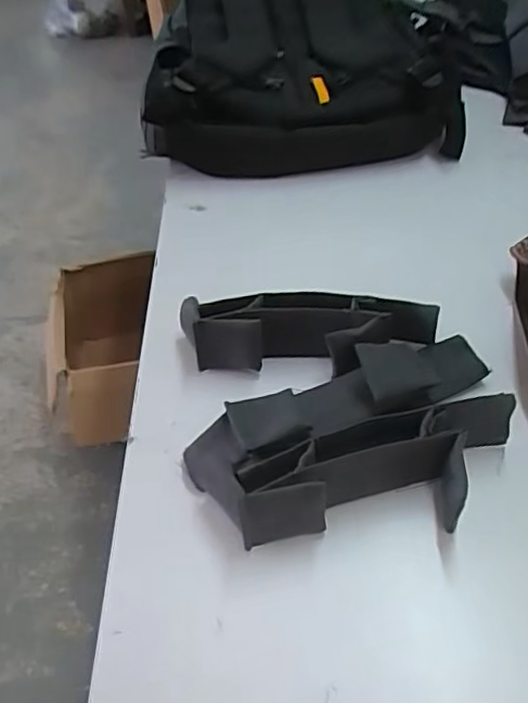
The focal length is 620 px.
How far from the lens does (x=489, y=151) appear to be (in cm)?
72.6

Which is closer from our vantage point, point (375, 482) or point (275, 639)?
point (275, 639)

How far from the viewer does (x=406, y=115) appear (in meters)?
0.706

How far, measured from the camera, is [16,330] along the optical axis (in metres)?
1.884

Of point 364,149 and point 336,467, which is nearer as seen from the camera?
point 336,467

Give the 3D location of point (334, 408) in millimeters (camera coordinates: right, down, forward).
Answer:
(49, 40, 429)

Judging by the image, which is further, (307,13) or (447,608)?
(307,13)

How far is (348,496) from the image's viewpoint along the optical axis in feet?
1.286

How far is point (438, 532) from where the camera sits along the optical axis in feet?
1.227

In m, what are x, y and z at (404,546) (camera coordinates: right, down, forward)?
(0.086, 0.118, 0.368)

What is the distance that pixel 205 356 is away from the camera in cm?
48.4

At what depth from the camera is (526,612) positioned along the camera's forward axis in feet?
1.106

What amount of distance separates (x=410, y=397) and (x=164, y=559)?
195mm

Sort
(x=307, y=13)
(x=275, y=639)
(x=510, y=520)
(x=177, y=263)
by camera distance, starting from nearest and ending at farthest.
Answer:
(x=275, y=639)
(x=510, y=520)
(x=177, y=263)
(x=307, y=13)

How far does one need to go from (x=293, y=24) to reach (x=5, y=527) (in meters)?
1.127

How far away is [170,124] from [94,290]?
1080 mm

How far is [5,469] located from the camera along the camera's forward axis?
58.17 inches

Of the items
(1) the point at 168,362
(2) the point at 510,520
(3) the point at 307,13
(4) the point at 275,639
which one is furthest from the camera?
(3) the point at 307,13

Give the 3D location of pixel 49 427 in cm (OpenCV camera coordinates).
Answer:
(-53.4, 19.3, 155.9)

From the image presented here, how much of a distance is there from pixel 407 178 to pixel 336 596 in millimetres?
485

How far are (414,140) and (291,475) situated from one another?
522 millimetres

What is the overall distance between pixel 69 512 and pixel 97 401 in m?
0.251

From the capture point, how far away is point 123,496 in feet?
1.360
